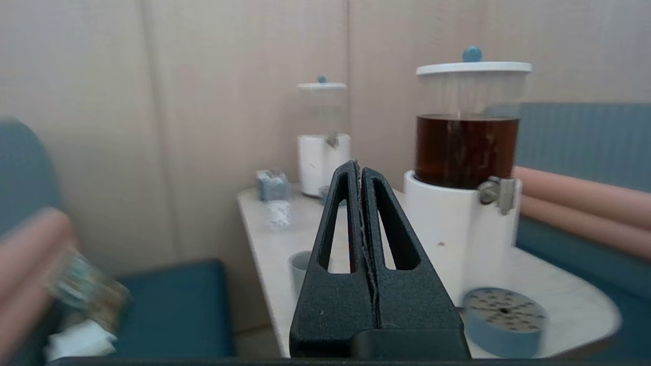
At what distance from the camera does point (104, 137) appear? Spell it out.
One hundred twenty centimetres.

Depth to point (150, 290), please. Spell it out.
One hundred twenty centimetres.

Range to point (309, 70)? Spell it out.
One hundred forty-six centimetres.

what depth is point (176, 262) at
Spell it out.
One hundred forty-three centimetres.

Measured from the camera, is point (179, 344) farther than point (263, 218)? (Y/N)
N.

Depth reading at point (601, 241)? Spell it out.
One hundred fourteen centimetres.

